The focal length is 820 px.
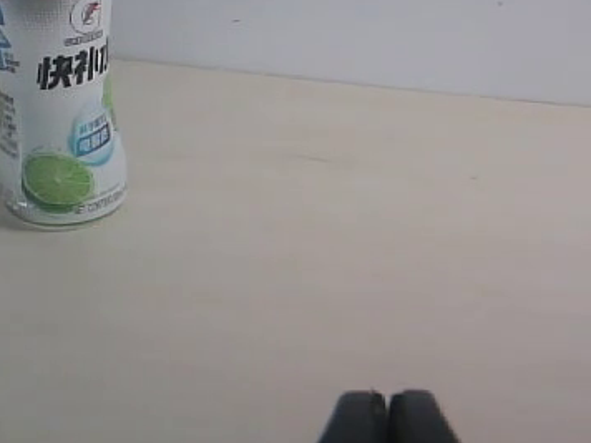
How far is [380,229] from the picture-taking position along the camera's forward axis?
502mm

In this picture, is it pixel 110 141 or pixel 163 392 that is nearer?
pixel 163 392

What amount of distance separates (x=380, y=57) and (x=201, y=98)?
15.2cm

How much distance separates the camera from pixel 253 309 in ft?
1.417

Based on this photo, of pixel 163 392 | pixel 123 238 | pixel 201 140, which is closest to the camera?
pixel 163 392

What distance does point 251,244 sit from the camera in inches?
19.00

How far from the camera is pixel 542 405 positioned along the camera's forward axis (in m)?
0.377

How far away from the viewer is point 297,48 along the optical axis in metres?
0.684

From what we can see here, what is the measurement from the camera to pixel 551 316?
43.5 centimetres

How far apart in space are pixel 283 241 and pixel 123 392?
145mm

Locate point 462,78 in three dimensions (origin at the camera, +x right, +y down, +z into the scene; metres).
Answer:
(0.140, -0.121, 0.680)

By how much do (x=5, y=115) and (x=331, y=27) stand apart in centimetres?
29.5

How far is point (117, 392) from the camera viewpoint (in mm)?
378

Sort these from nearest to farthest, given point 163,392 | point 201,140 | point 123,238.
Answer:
1. point 163,392
2. point 123,238
3. point 201,140

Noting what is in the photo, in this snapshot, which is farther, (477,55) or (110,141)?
(477,55)

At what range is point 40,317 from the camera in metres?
0.422

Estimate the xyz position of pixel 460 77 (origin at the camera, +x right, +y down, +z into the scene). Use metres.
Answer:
(0.139, -0.122, 0.680)

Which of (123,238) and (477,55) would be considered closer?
(123,238)

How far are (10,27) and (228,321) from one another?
18.1cm

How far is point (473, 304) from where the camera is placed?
44.2 centimetres

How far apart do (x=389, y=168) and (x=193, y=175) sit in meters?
0.135

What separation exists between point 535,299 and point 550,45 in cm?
29.1

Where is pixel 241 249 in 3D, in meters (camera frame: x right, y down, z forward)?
(-0.031, 0.016, 0.479)
